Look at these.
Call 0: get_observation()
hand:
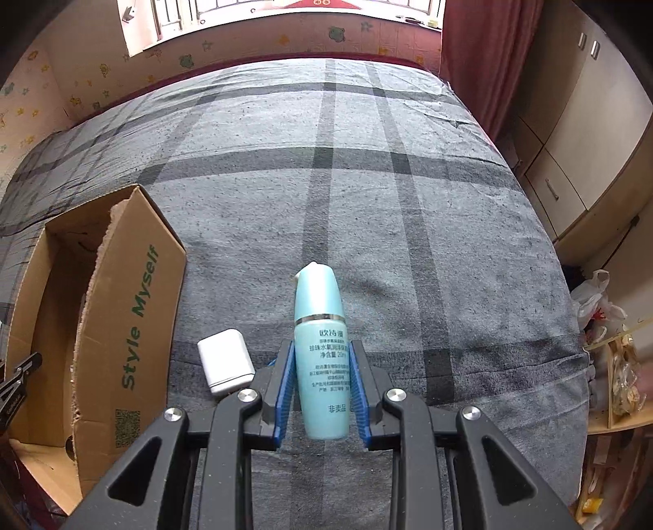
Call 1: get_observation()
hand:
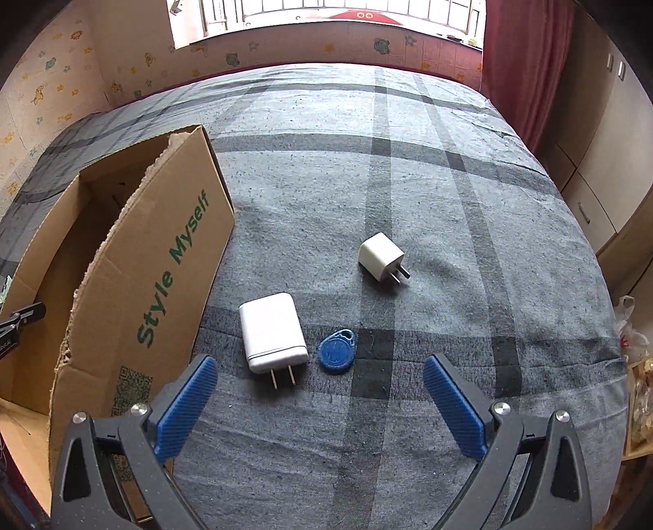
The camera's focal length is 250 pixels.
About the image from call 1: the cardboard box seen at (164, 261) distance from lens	0.140 m.
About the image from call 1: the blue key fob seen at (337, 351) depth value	0.179 m.
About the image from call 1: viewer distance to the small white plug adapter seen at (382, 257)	0.199 m.
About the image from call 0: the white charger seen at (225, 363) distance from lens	0.193 m.
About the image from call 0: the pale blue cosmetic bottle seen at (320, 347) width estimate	0.025 m.
